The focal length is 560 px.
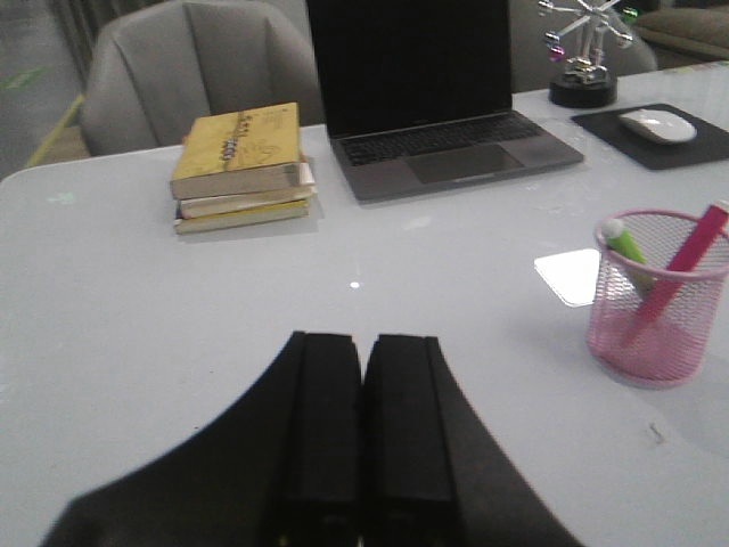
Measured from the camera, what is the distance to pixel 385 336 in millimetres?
109

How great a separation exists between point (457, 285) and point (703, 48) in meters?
1.431

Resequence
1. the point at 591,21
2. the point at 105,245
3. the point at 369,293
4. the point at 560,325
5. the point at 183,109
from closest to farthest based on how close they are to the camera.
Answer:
the point at 560,325
the point at 369,293
the point at 105,245
the point at 591,21
the point at 183,109

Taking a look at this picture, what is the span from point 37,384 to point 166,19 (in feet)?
2.809

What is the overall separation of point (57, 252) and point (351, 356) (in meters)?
0.635

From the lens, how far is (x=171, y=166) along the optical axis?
32.39 inches

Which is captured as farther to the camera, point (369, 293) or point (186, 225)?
point (186, 225)

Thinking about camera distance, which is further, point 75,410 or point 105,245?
point 105,245

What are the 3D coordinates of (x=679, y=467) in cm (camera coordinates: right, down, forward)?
(19.5, 13.6, 35.0)

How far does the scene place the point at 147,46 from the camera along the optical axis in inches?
42.37

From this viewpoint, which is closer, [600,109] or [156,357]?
[156,357]

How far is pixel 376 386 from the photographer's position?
97mm

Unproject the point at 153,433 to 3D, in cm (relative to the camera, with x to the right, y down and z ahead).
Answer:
(-15.2, 13.3, 40.3)

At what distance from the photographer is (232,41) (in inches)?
44.34

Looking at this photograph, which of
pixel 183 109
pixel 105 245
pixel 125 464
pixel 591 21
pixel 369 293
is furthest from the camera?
pixel 183 109

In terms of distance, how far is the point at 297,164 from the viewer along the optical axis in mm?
633

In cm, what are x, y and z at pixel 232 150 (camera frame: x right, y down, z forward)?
(-16.2, -11.8, 68.3)

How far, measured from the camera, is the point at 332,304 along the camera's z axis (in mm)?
515

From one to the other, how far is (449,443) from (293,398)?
0.086ft

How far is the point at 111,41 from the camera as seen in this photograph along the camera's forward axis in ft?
3.440

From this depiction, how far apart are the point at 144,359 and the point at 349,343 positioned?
1.351ft

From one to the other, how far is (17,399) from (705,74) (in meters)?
1.112

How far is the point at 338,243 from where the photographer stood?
1.986 feet
